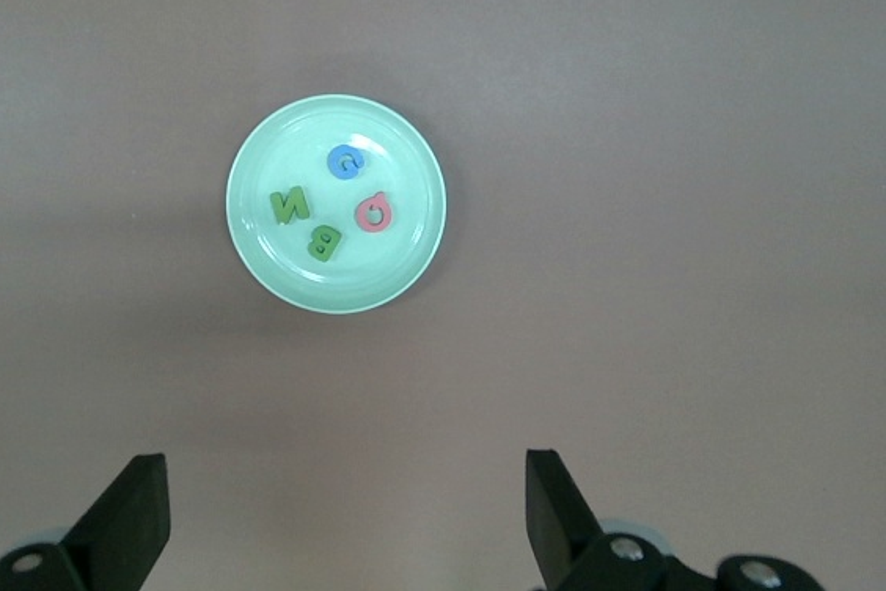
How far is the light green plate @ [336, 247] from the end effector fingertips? 16.4 inches.
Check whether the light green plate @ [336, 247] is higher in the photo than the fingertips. Yes.
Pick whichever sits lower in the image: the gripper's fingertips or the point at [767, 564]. The point at [767, 564].
